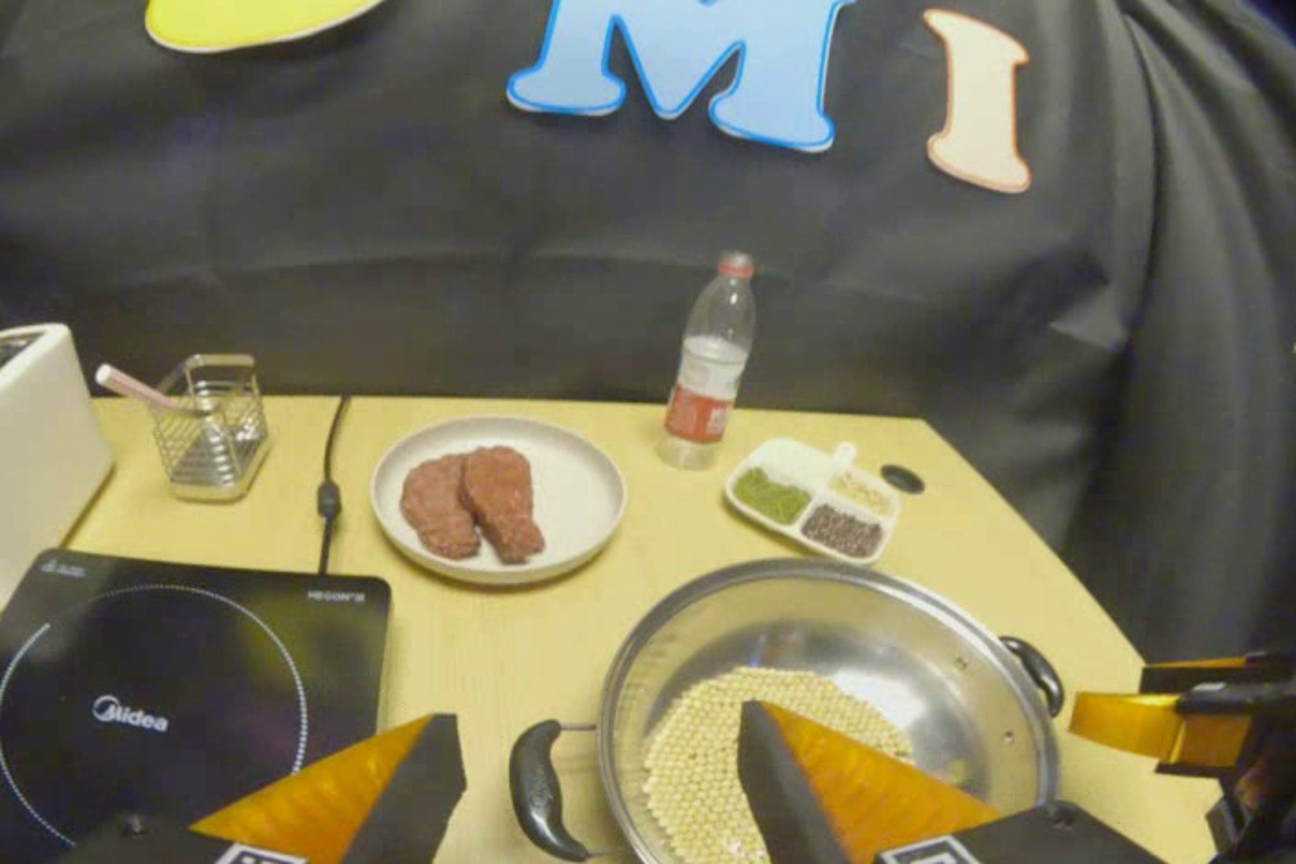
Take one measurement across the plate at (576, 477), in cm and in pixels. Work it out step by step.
Actual size: about 21.0 cm
Edges: (372, 500), (625, 500)
Size in pixels = 625 - 372 = 253 px
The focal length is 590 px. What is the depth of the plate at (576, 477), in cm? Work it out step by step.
Depth = focal length * actual size / size in pixels = 590 * 21.0 / 253 = 49.0 cm
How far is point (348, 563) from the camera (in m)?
0.41
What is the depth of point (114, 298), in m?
0.48
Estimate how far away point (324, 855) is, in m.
0.07
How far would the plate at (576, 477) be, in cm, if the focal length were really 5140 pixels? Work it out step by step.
Depth = focal length * actual size / size in pixels = 5140 * 21.0 / 253 = 426.6 cm
